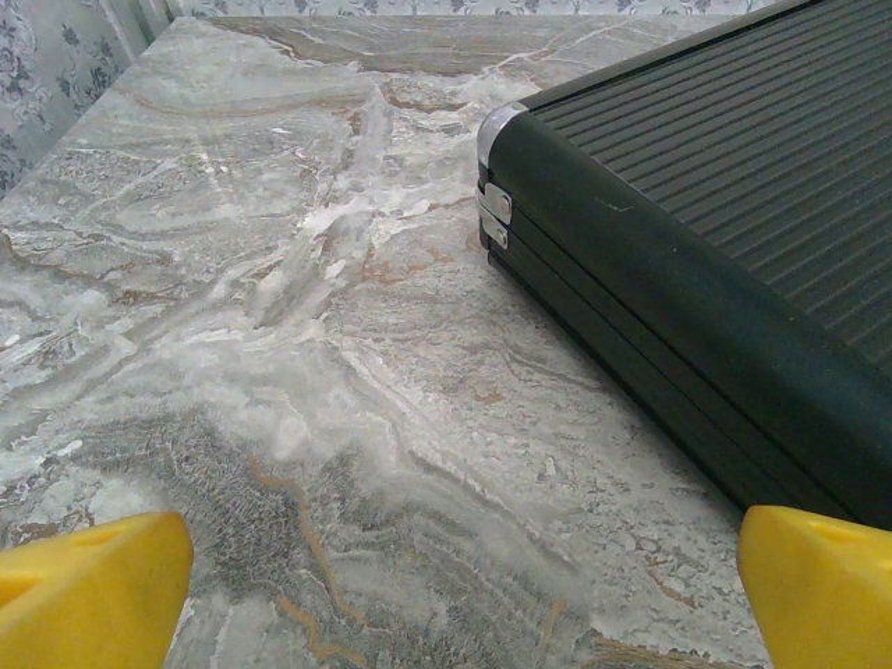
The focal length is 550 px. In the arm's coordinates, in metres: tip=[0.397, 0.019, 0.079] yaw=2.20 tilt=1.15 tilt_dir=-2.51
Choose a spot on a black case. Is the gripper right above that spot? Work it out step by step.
Black case: at (725, 237)
Where the gripper would land: (467, 626)
Gap right in the image ≈ 0.064 m
Gap up in the image ≈ 0.070 m
Image right, in the arm's axes = (cos(yaw), sin(yaw)) = (cos(2.20), sin(2.20)) = (-0.589, 0.808)
Image up, in the arm's axes = (-sin(yaw), cos(yaw)) = (-0.808, -0.589)
Move = gap right × image right + gap up × image up = 0.064 × (-0.589, 0.808) + 0.070 × (-0.808, -0.589) = (-0.094, 0.010) m
New position = tip + move = (0.397, 0.019) + (-0.094, 0.010) = (0.303, 0.029) m
Distance to move = √((-0.094)² + 0.010²) = 0.095 m
Lined up (within 0.02 m)? 0.095 ≥ 0.02, so no
